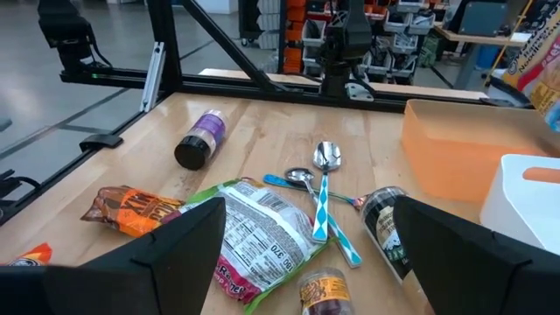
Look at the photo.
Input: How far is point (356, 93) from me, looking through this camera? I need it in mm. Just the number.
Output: 607
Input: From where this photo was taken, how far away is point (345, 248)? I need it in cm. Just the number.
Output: 28.6
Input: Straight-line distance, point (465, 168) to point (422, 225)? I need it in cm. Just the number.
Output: 30.4
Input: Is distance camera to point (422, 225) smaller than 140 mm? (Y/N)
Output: Y
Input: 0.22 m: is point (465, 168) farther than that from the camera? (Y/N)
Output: Y
